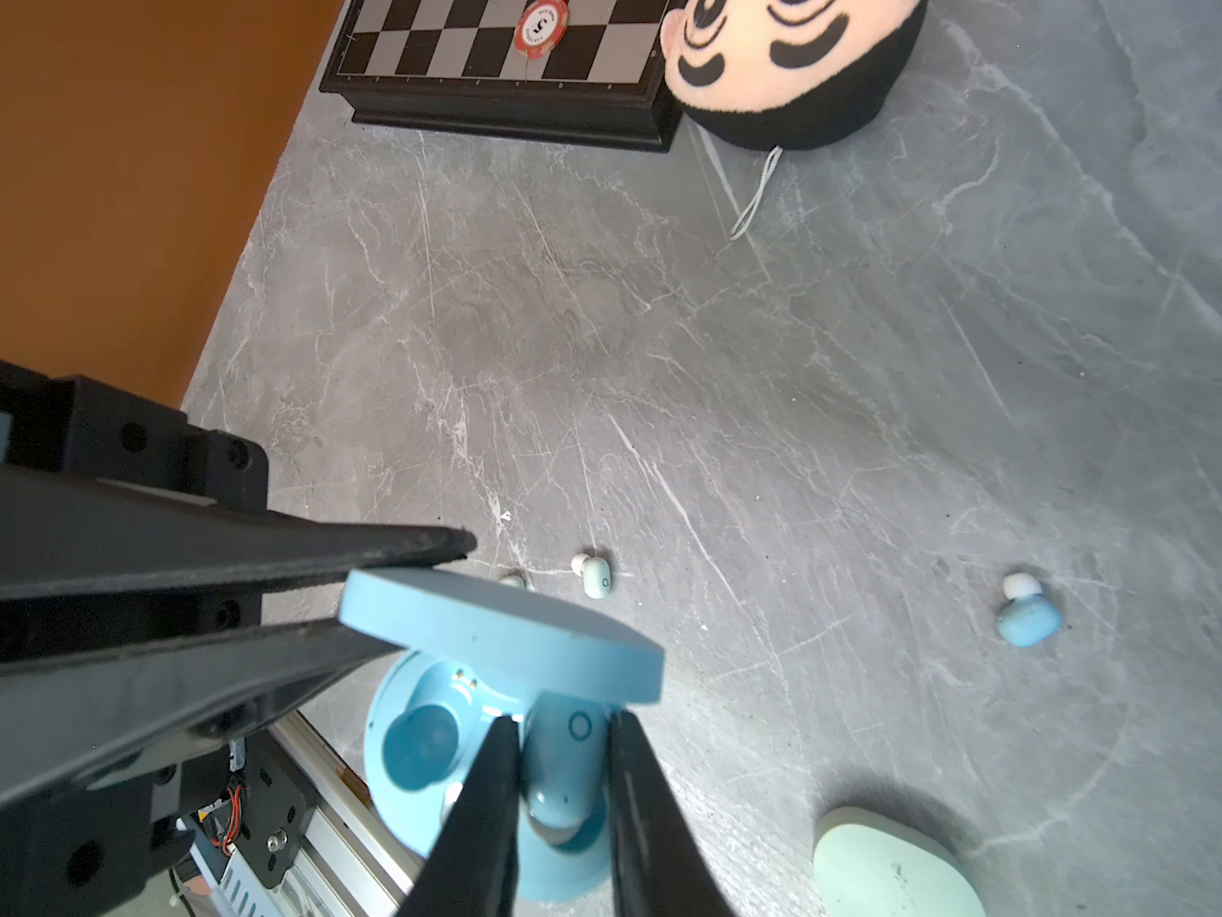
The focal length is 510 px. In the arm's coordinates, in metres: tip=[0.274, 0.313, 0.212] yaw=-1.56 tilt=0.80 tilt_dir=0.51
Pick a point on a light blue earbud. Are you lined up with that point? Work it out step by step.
Light blue earbud: pixel (562, 782)
Spot straight below the gripper: (558, 737)
Error right in the image ≈ 0.005 m
Error up in the image ≈ -0.004 m
Image right, in the arm's axes = (cos(yaw), sin(yaw)) = (cos(-1.56), sin(-1.56)) = (0.011, -1.000)
Image up, in the arm's axes = (-sin(yaw), cos(yaw)) = (1.000, 0.011)
Move = error right × image right + error up × image up = 0.005 × (0.011, -1.000) + (-0.004) × (1.000, 0.011) = (-0.004, -0.005) m
Target = tip + move = (0.274, 0.313) + (-0.004, -0.005) = (0.270, 0.308) m
Length of the move = √((-0.004)² + (-0.005)²) = 0.006 m
Lined up (within 0.02 m)? 0.006 < 0.02, so yes
